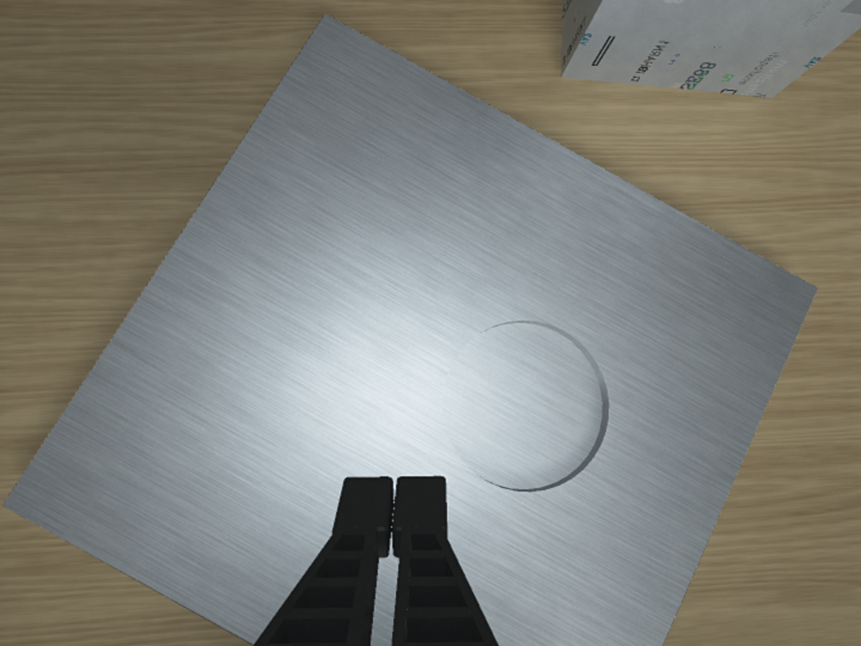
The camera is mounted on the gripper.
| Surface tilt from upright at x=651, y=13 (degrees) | 0 |
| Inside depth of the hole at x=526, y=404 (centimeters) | 0.5 |
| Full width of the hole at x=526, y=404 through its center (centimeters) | 5.2 |
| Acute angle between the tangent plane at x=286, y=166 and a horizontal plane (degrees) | 0 |
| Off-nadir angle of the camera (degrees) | 9 |
